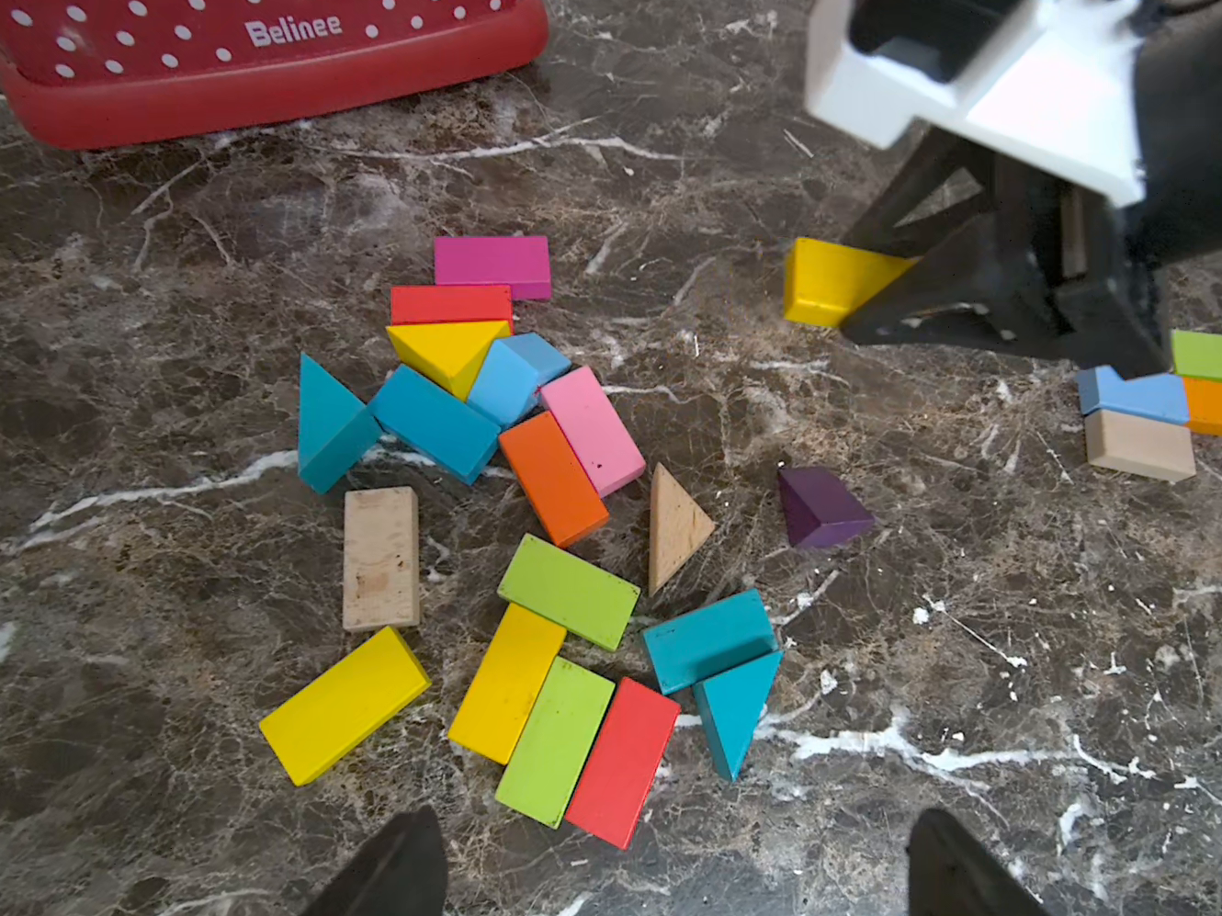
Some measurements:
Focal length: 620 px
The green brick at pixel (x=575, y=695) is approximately 3.0 centimetres in width.
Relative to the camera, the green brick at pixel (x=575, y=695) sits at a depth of 27.4 centimetres.
